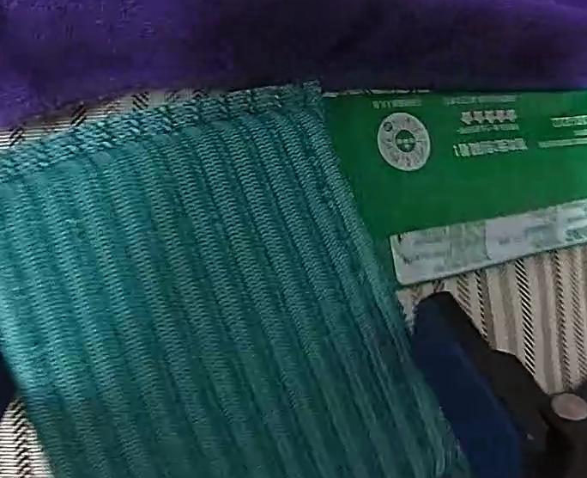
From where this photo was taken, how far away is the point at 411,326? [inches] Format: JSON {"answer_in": 5.2}
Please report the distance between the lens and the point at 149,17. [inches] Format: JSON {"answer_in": 3.7}
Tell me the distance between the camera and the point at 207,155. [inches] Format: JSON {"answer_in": 4.4}
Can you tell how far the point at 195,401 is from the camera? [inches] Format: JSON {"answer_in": 4.1}
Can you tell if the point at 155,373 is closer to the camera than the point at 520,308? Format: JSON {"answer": true}
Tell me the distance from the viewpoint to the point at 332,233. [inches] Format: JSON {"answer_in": 4.9}
